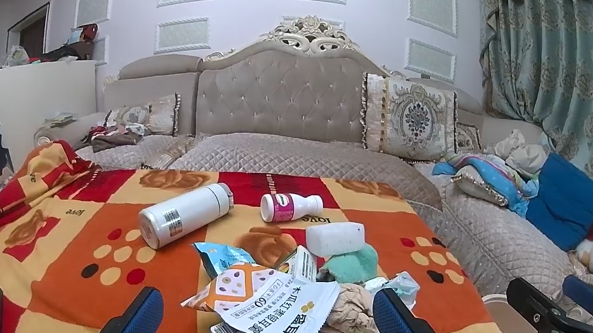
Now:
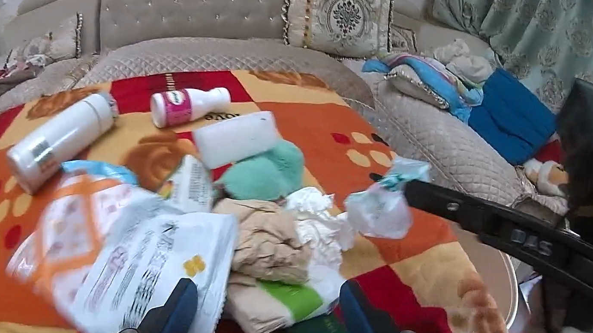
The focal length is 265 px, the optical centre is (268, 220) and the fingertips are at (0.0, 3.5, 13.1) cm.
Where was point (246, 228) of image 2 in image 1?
[342, 298]
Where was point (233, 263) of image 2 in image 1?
[329, 319]
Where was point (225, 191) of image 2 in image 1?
[329, 273]
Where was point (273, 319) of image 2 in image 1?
out of view
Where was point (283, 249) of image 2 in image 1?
[362, 316]
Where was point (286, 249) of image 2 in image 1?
[364, 316]
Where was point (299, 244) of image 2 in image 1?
[373, 313]
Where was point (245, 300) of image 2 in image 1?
out of view
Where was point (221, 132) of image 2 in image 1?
[332, 234]
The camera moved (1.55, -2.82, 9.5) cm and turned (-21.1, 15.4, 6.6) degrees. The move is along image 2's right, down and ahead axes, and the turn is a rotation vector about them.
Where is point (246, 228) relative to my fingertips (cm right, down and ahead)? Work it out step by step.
In image 1: (342, 298)
Lens distortion: too large to triangulate
Depth by eye: about 14.1 cm
Right of the camera = (x - centre x) * depth / focal length = (246 - 268) * 14.1 / 265 = -1.2 cm
Down from the camera = (y - centre y) * depth / focal length = (228 - 220) * 14.1 / 265 = 0.4 cm
Offset = (right, down, depth) - fingertips = (-1.2, 0.4, 14.1) - (0.0, 3.5, 13.1) = (-1.2, -3.1, 1.0) cm
Would closing now pinch that exact spot? no
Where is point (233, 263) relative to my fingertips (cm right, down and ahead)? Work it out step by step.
In image 1: (329, 319)
Lens distortion: too large to triangulate
Depth by eye: about 13.4 cm
Right of the camera = (x - centre x) * depth / focal length = (233 - 268) * 13.4 / 265 = -1.8 cm
Down from the camera = (y - centre y) * depth / focal length = (263 - 220) * 13.4 / 265 = 2.2 cm
Offset = (right, down, depth) - fingertips = (-1.8, 2.2, 13.4) - (0.0, 3.5, 13.1) = (-1.8, -1.3, 0.3) cm
Would closing now pinch that exact spot? maybe
